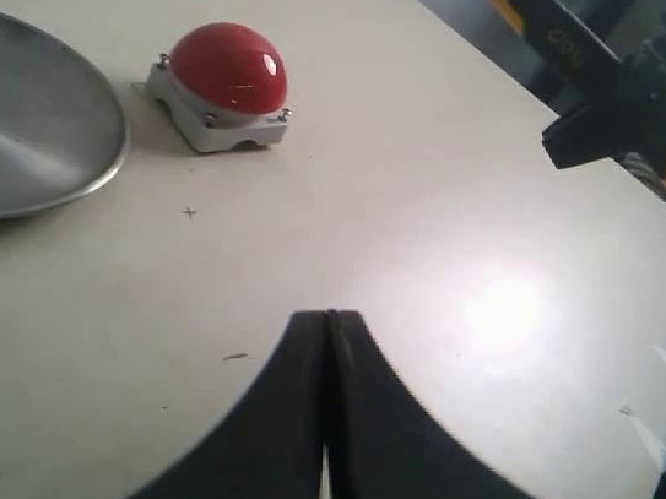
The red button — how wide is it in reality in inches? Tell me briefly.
Around 3.3 inches across.
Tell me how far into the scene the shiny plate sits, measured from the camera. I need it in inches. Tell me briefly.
Around 14.7 inches.
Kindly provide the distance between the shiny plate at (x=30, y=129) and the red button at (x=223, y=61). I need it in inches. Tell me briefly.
Straight line: 5.2 inches.
